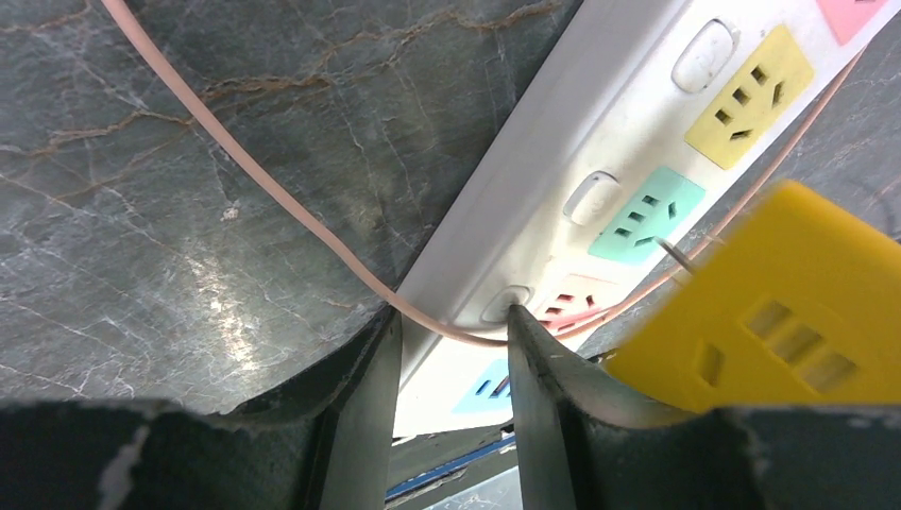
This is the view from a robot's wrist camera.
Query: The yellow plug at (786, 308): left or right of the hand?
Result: Right
